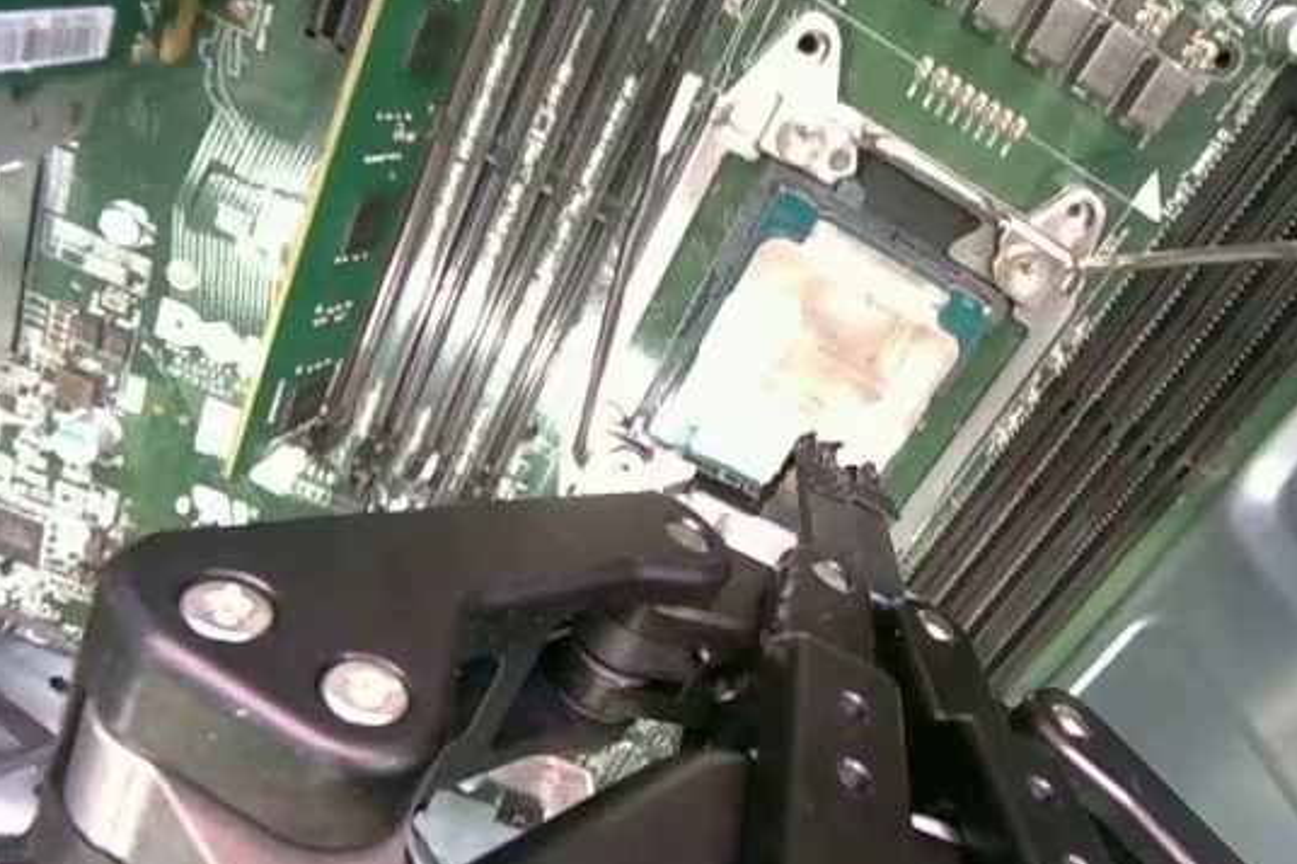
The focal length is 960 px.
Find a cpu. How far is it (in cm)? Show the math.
Pixel: (821, 354)
Opposite edges: (751, 478), (882, 260)
Apparent size = sqrt((882 - 751)^2 + (478 - 260)^2) = 254 px
Actual size ≈ 4.8 cm
Distance = focal length * actual size / apparent size = 960 * 4.8 / 254 = 18.1 cm
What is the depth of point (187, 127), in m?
0.160
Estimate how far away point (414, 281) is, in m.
0.173
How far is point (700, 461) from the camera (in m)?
0.190
